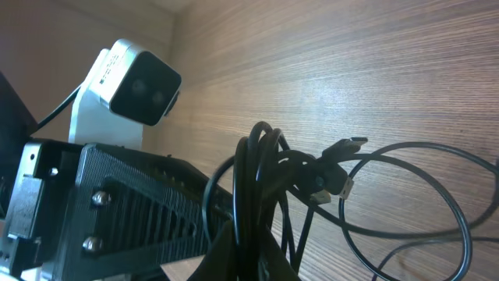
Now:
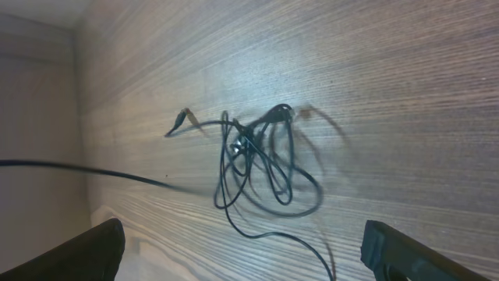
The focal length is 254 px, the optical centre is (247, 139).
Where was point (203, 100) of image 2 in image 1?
[295, 110]
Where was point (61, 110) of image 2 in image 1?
hidden
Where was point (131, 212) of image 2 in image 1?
hidden
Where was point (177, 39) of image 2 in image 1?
[282, 45]
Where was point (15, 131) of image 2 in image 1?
hidden
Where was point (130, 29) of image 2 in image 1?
[235, 25]
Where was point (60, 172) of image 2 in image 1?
hidden
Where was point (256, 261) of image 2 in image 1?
out of view
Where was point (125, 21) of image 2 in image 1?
[231, 16]
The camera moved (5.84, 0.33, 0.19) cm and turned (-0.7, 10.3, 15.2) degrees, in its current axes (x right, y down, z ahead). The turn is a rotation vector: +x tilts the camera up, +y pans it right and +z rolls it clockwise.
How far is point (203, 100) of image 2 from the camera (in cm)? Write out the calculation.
Match in image 1: (295, 110)
Lens distortion: small
Corrected for the turn = (295, 110) rotated by (0.7, -10.3, -15.2) degrees = (240, 102)
Parallax in x = 240 - 203 = 37 px
Pixels from centre = 240 - 247 = -7 px
Depth = (focal length * move right - pixels from centre * move ahead) / parallax = (254 * 5.84 - (-7) * 0.19) / 37 = (1483.36 - (-1.33)) / 37 = 1484.69 / 37 = 40.1 cm
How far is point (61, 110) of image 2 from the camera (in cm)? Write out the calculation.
Match in image 1: hidden, so can't triangulate
Depth: about 77.4 cm
